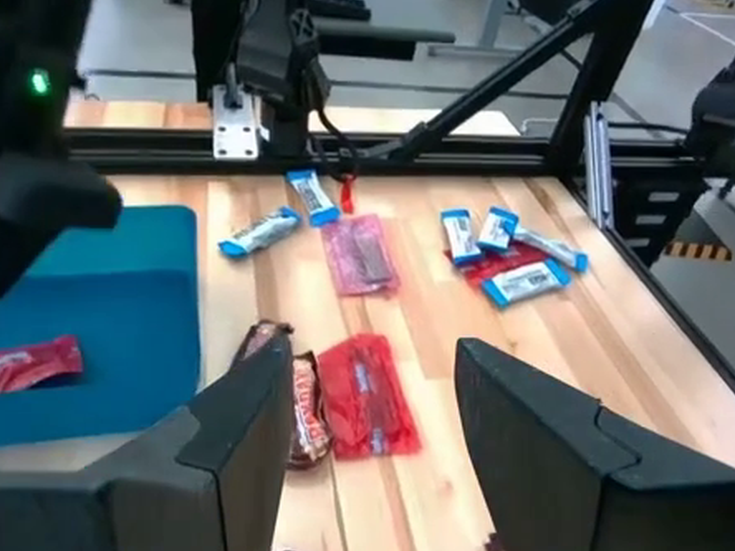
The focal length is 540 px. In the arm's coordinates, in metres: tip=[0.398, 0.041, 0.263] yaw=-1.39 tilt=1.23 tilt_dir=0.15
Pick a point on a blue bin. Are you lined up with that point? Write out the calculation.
Blue bin: at (149, 297)
Spot straight below the gripper: below the picture
Gap right in the picture ~ -0.146 m
Gap up in the picture ~ 0.275 m
Picture right, in the arm's axes = (cos(yaw), sin(yaw)) = (cos(-1.39), sin(-1.39)) = (0.180, -0.984)
Picture up, in the arm's axes = (-sin(yaw), cos(yaw)) = (0.984, 0.180)
Move = gap right * picture right + gap up * picture up = -0.146 * (0.180, -0.984) + 0.275 * (0.984, 0.180) = (0.244, 0.193) m
Goal = tip + move = (0.398, 0.041) + (0.244, 0.193) = (0.642, 0.234) m
Distance to move = sqrt(0.244**2 + 0.193**2) = 0.311 m
Lined up (within 0.02 m)? 0.311 >= 0.02, so no
